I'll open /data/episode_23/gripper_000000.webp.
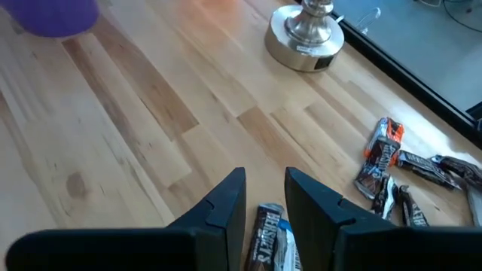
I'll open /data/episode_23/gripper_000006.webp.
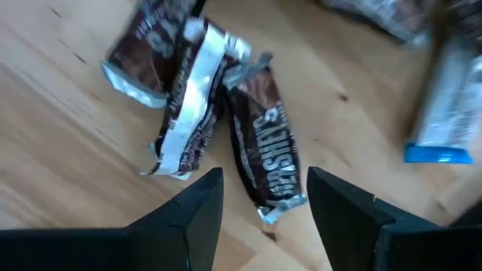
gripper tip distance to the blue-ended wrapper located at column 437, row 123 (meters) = 0.09
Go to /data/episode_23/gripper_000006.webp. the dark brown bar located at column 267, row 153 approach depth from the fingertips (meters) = 0.01
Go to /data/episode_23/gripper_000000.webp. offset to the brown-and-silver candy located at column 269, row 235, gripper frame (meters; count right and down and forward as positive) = (+0.01, +0.13, +0.11)
